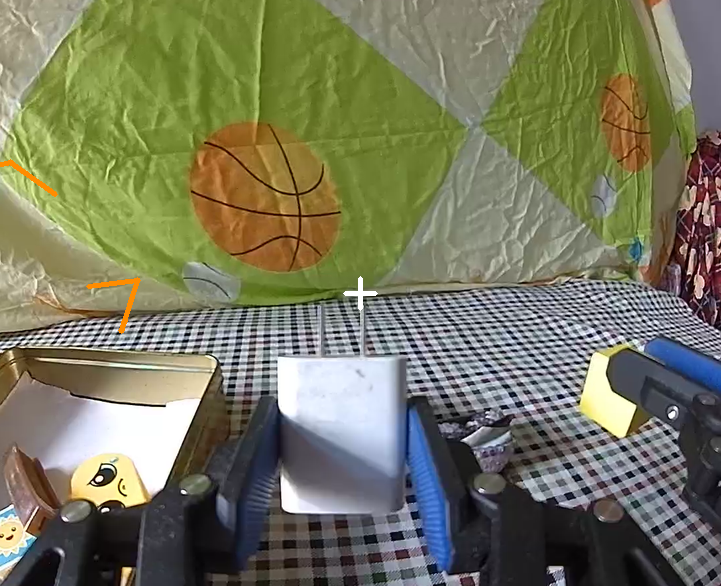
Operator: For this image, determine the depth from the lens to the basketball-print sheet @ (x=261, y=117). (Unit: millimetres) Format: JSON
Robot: {"result_mm": 363}
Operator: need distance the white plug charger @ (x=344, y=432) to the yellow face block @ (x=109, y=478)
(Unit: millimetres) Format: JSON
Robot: {"result_mm": 137}
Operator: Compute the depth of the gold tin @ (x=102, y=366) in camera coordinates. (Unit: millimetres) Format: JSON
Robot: {"result_mm": 250}
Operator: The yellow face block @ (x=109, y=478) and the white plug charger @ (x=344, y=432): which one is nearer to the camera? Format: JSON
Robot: {"result": "white plug charger"}
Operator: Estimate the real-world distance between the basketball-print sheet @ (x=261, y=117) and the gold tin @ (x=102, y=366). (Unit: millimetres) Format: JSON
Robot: {"result_mm": 269}
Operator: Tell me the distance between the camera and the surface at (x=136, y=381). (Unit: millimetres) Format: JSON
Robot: {"result_mm": 253}
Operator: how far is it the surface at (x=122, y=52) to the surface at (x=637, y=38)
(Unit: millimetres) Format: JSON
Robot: {"result_mm": 737}
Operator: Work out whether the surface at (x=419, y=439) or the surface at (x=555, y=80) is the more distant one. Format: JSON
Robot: {"result": "surface at (x=555, y=80)"}
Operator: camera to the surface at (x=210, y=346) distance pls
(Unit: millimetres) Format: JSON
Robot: {"result_mm": 369}
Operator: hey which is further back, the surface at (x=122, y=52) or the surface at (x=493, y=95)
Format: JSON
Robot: {"result": "surface at (x=493, y=95)"}
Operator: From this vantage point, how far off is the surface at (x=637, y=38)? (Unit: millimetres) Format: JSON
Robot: {"result_mm": 456}
